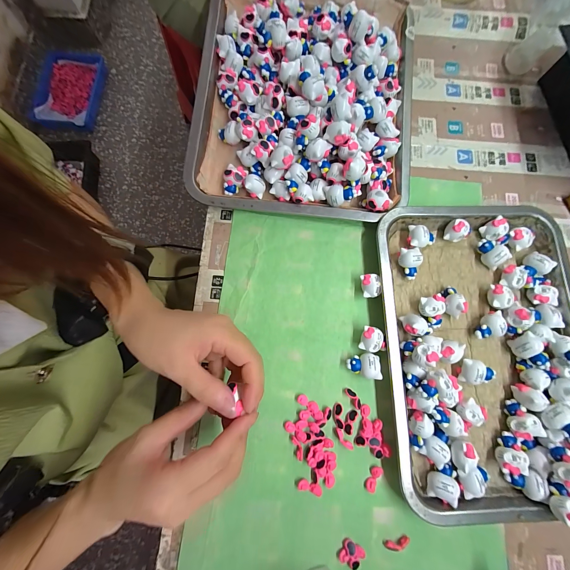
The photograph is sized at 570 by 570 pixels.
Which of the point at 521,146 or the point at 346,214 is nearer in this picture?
the point at 346,214

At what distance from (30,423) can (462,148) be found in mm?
529

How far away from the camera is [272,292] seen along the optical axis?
293 mm

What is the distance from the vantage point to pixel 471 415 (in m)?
0.251

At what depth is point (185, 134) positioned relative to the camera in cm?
124.2

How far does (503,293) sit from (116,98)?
69.92 inches

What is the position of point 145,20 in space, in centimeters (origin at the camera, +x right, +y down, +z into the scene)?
(-77.4, -146.6, 143.6)

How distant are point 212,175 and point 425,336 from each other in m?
0.305

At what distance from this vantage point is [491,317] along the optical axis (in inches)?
10.85

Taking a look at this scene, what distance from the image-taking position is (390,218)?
0.952 feet

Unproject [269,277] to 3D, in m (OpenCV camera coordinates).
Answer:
(-0.017, -0.009, 0.297)

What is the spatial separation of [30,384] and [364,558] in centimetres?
33.4

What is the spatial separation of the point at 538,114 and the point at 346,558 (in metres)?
0.564

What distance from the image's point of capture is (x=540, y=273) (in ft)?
0.954

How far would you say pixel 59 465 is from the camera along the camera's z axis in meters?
0.258

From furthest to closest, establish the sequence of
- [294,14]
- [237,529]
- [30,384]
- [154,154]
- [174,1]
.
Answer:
[154,154] > [174,1] > [294,14] > [237,529] > [30,384]

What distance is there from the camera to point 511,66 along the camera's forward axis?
1.173ft

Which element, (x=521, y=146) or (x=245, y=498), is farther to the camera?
(x=521, y=146)

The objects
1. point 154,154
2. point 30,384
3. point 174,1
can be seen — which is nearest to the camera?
point 30,384

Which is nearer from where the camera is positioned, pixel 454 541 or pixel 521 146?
pixel 454 541

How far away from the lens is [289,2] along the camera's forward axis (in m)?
0.312

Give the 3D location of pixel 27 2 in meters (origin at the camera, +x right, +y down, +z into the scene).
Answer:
(-1.191, -1.306, 1.201)

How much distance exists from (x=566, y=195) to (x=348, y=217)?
0.281 meters
